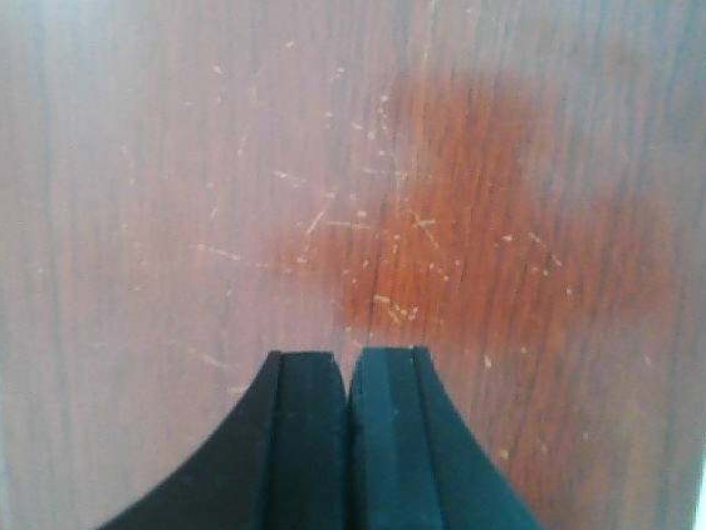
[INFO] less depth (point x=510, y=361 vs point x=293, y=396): point x=293, y=396
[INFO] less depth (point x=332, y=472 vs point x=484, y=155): point x=332, y=472
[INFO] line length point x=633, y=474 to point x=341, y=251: 11.3 centimeters
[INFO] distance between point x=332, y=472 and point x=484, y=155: 12.8 centimeters
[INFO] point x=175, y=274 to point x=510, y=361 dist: 11.2 centimeters
